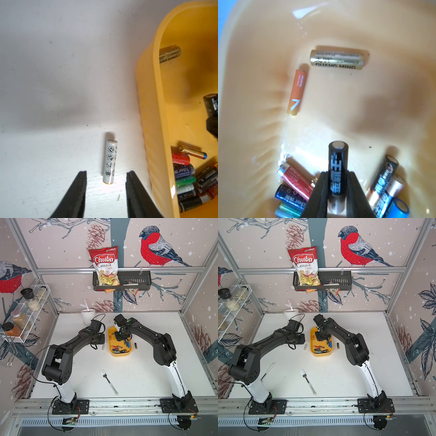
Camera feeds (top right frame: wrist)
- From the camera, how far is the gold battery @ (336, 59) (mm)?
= 108
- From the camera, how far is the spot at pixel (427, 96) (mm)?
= 105
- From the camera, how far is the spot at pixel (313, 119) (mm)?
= 130
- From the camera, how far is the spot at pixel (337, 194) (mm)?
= 84
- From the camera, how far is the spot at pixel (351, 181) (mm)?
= 79
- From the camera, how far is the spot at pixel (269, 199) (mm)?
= 155
